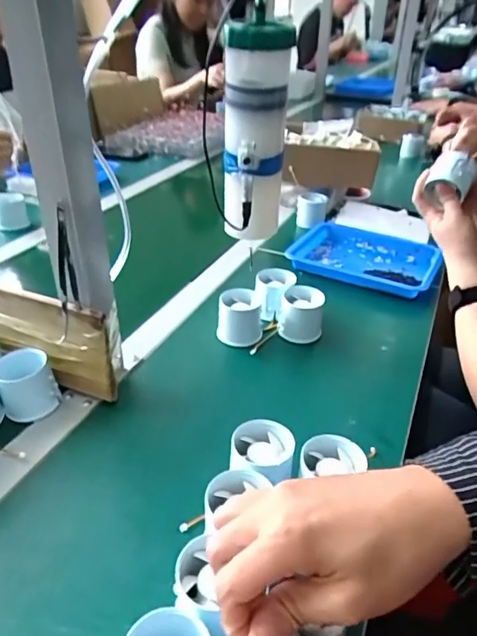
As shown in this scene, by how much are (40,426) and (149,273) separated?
95.6 centimetres

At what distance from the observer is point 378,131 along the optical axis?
169.4cm

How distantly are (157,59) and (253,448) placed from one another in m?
2.089

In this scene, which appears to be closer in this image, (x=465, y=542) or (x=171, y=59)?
(x=465, y=542)

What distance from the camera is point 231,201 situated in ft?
1.547

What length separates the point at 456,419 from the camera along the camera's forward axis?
0.796m

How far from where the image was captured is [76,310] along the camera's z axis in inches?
18.66

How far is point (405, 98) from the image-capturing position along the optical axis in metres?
2.379

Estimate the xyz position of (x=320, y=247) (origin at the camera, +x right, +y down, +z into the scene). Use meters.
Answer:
(0.141, -0.122, 0.860)

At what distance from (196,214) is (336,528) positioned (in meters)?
1.328

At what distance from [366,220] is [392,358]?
0.409 meters

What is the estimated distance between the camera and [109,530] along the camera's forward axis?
0.400 m

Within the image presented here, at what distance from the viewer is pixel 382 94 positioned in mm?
2461

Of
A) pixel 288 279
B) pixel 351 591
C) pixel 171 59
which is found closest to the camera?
pixel 351 591

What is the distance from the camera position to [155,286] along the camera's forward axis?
1.459m

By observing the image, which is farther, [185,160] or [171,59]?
[171,59]

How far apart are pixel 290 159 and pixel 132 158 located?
2.033 ft

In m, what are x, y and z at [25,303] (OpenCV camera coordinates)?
(-0.216, -0.014, 0.505)

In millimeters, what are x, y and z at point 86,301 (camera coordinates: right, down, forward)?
(-142, -15, 468)

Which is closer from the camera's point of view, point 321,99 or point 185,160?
point 185,160

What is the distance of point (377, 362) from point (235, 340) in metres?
0.177

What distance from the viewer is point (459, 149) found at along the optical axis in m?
0.644

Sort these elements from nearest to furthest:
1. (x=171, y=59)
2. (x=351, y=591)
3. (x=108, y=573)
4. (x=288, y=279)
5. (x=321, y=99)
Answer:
(x=351, y=591) < (x=108, y=573) < (x=288, y=279) < (x=171, y=59) < (x=321, y=99)
